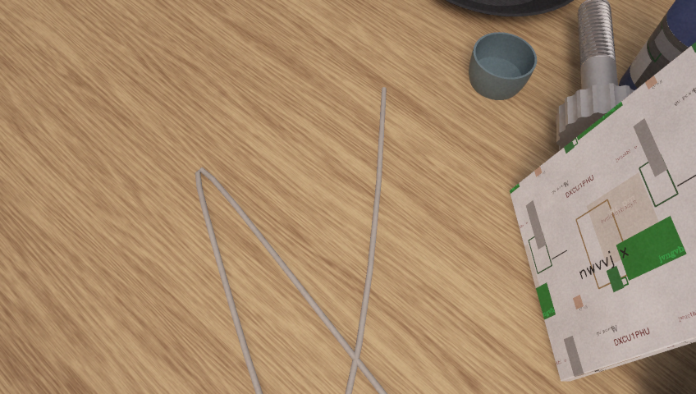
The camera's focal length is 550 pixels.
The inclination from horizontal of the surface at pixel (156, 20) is 0°.
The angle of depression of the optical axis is 60°.
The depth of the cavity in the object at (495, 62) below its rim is 1.8 centimeters.
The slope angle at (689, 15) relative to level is 63°.
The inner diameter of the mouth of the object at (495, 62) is 3.6 centimeters.
